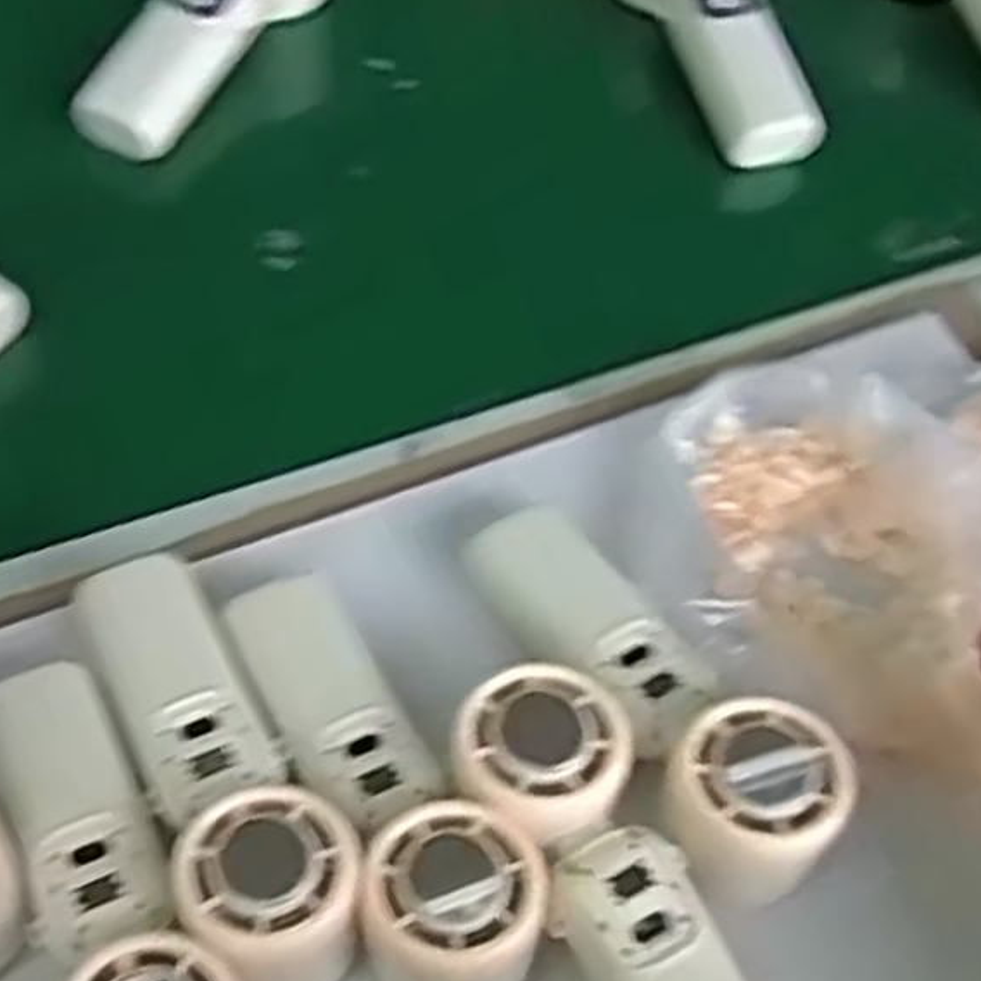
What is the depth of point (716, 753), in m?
0.442
